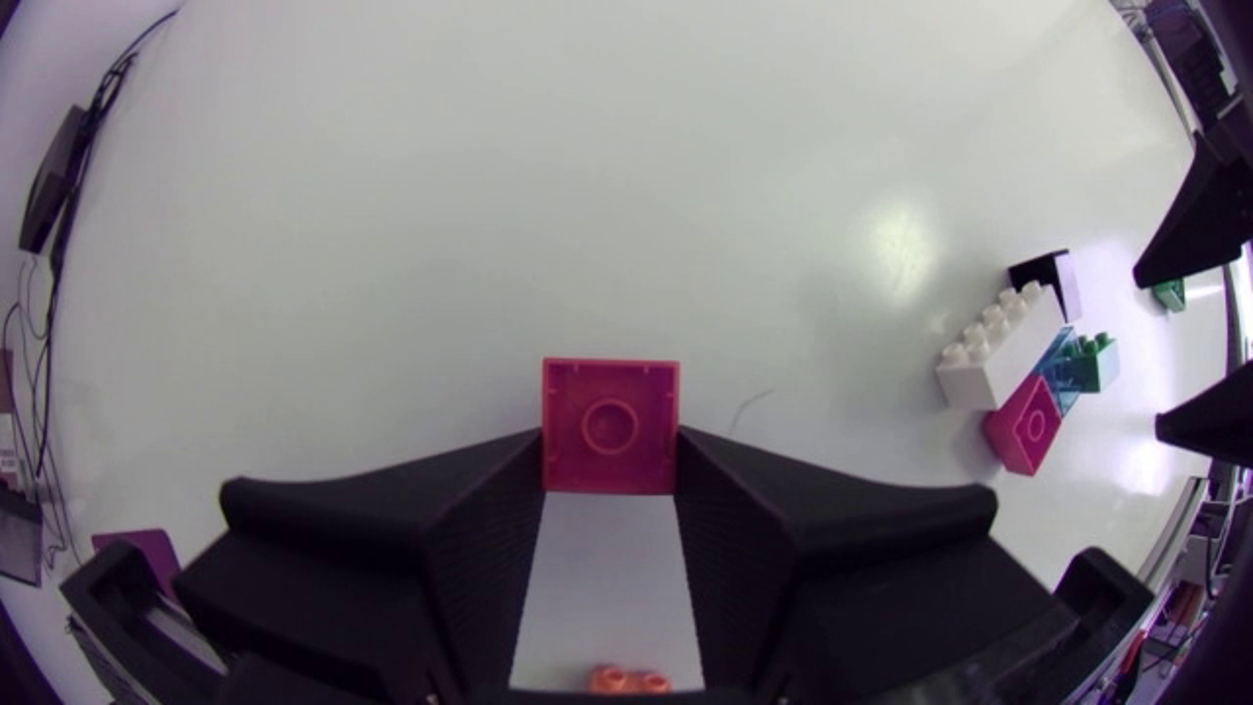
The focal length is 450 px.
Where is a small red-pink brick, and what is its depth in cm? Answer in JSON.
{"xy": [611, 410], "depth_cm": 9.8}
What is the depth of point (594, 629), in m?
0.137
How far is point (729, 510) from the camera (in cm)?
6.6
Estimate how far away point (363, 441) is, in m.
0.152
